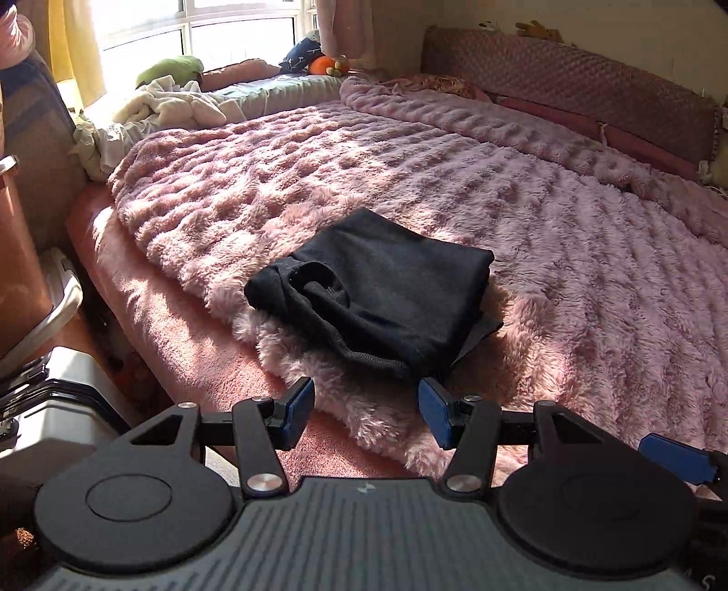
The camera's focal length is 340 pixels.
> The bed at (150, 291): how much farther than the spot at (572, 485) (cm)? Number only.
36.5
> Which is farther out, the spot at (290, 237) or the whole pants at (378, 296)?
spot at (290, 237)
> How far is the spot at (316, 110) from where the picture was taken (cm)? Number only.
122.9
